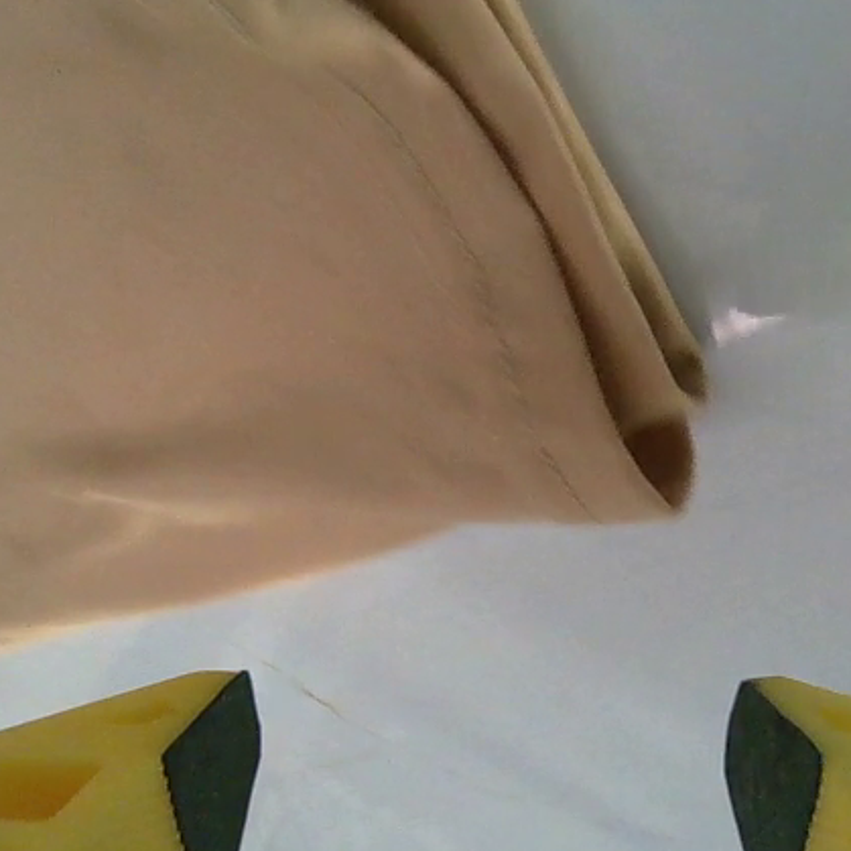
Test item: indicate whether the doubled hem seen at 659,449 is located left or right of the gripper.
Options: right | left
right
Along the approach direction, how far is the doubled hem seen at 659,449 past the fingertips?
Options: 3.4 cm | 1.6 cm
3.4 cm
